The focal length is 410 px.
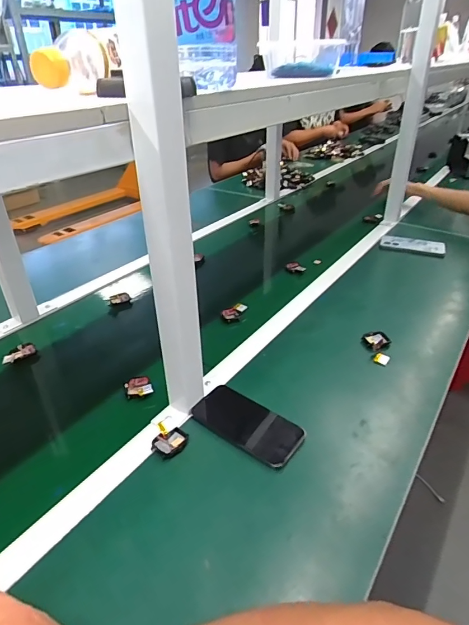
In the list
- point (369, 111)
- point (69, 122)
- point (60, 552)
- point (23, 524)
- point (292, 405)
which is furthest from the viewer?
point (369, 111)

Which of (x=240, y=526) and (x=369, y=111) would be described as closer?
(x=240, y=526)

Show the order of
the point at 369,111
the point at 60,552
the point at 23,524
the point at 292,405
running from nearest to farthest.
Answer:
the point at 60,552, the point at 23,524, the point at 292,405, the point at 369,111

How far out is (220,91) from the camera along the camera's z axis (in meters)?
0.503

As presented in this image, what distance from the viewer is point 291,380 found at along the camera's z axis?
2.051 ft

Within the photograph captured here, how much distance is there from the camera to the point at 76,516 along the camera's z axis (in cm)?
47.5

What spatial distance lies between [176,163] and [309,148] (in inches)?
64.14

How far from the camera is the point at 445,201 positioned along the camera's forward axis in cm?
119.6

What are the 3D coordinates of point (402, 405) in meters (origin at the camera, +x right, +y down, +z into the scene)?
(0.254, 0.140, 0.616)

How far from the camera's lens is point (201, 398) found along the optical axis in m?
0.612

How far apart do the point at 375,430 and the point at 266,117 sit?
49.1 cm

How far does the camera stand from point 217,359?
72.4 cm

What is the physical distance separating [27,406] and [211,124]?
0.963m

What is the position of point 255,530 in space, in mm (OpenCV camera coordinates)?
(23, 242, 452)

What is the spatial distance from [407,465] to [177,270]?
387 millimetres

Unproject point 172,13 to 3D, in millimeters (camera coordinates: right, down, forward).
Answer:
(-57, -273, 372)

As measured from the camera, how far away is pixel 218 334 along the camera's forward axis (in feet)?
2.558

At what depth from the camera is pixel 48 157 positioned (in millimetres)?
360

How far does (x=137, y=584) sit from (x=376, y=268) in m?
0.845

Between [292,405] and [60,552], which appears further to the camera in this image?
[292,405]

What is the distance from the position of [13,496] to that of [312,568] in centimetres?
36.8

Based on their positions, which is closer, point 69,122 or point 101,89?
point 69,122

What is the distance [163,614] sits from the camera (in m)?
0.407
